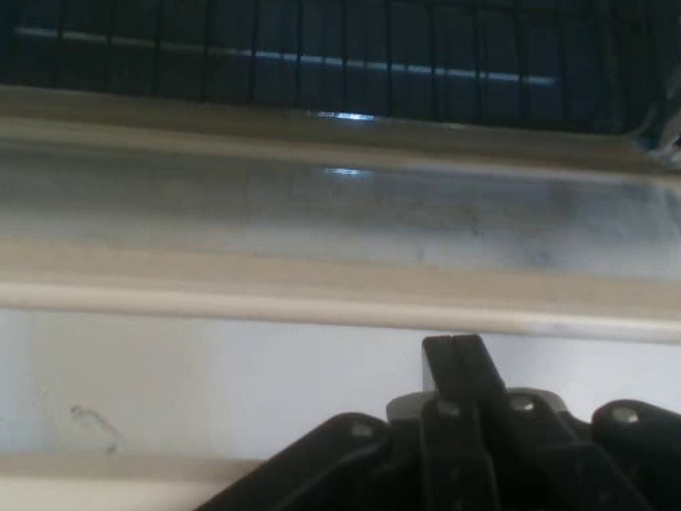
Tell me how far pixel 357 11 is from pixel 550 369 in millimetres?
221

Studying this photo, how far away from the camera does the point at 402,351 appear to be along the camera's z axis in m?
0.416

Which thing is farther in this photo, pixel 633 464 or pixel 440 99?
pixel 440 99

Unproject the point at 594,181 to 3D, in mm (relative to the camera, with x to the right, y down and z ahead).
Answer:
(142, -42, 461)

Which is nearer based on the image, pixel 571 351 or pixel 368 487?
pixel 368 487

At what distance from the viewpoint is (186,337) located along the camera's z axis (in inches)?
15.59

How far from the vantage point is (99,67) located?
42.1 cm

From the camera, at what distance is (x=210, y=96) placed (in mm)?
426

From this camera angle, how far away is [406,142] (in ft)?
1.427

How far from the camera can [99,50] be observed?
0.423m

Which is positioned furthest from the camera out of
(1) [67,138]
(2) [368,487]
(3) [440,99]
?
(3) [440,99]

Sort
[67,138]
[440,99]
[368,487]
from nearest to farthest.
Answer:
[368,487]
[67,138]
[440,99]

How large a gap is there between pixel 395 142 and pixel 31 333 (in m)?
0.209

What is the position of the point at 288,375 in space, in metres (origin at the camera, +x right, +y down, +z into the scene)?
(-0.026, 0.059, 0.398)

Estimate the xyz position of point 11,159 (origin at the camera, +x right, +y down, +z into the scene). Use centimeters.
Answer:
(-16.9, -4.9, 41.2)

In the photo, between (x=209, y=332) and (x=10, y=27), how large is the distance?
19.1 centimetres

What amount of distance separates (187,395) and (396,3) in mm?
247

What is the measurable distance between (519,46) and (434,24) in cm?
5.0

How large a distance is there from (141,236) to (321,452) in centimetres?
30.2

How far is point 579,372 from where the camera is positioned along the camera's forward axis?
0.418m

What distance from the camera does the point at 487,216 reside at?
0.447 metres

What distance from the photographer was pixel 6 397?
0.372 m
